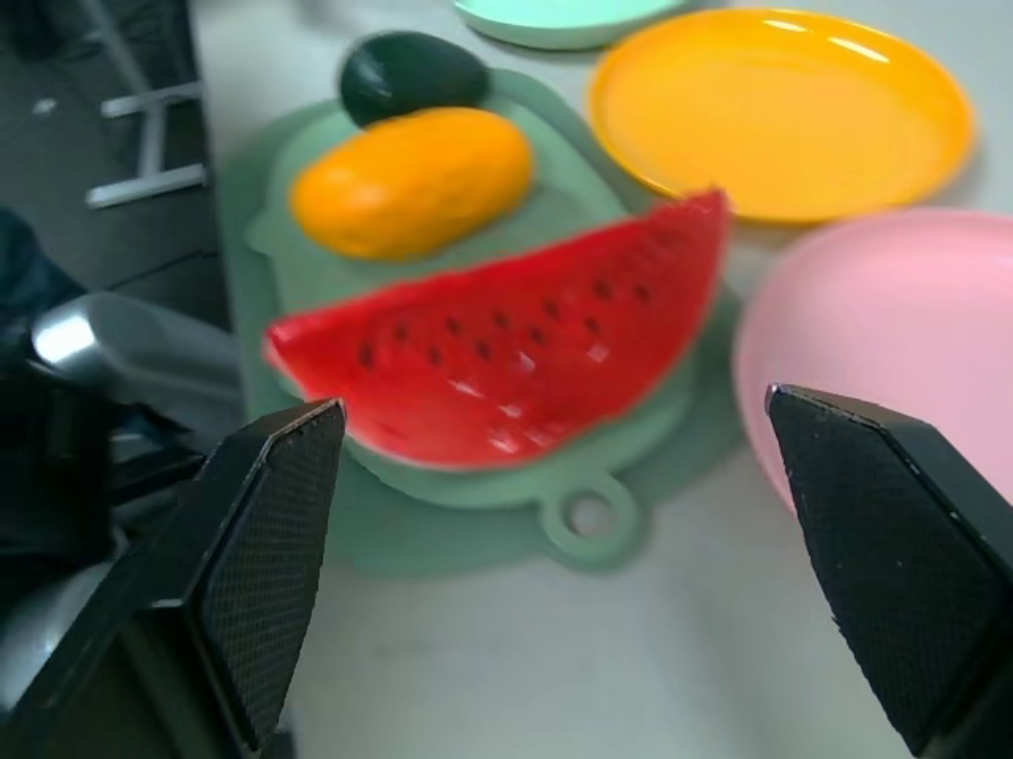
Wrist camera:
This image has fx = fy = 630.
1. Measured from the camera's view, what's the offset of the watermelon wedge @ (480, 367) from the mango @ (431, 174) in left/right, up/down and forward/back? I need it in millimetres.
right 23 mm; down 86 mm; back 62 mm
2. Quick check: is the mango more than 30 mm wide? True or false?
true
